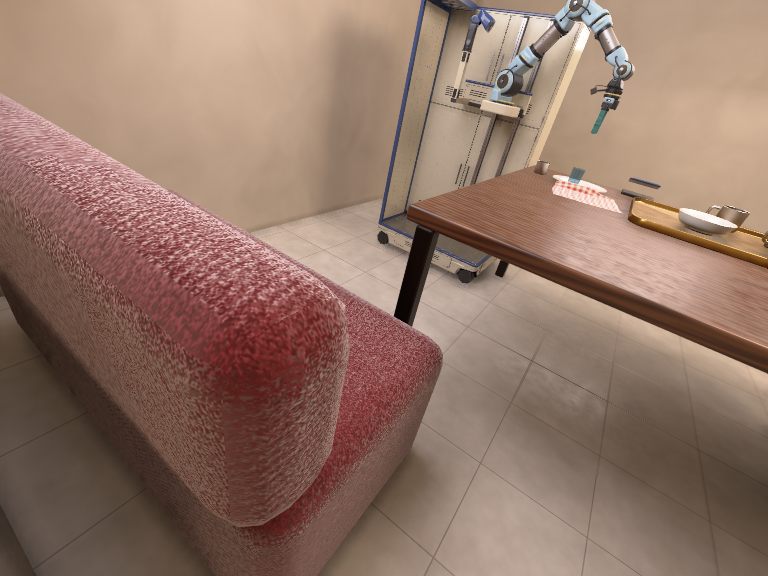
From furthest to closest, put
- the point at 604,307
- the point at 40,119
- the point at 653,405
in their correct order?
the point at 604,307, the point at 653,405, the point at 40,119

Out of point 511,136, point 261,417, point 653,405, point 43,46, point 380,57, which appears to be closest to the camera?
point 261,417

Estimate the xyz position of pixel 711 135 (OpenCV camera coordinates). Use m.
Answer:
(2.579, -1.201, 2.740)

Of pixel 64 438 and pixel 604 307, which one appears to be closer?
pixel 64 438

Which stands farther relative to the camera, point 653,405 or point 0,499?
point 653,405

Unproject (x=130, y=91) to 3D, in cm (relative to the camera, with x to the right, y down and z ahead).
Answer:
(-106.5, -82.6, 146.2)

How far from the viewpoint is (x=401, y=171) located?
238.1cm

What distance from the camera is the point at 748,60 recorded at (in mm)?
2506

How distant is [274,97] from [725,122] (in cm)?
332.8

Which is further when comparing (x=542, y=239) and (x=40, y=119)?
(x=542, y=239)

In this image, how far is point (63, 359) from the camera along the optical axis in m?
0.925

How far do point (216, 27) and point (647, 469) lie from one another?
260.1 cm

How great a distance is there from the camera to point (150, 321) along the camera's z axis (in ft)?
1.128

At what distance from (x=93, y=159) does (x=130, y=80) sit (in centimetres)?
124.8

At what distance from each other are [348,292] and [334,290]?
0.044 metres

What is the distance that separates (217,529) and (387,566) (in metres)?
0.508

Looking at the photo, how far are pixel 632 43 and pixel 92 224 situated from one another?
12.680ft

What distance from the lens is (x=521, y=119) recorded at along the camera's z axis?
202.9 cm

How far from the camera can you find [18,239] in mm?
525

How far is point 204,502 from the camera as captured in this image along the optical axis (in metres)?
0.431

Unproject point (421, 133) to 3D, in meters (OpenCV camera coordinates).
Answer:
(0.256, -1.054, 2.375)

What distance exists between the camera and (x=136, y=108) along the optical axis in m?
1.505

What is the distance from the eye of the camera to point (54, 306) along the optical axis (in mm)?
544
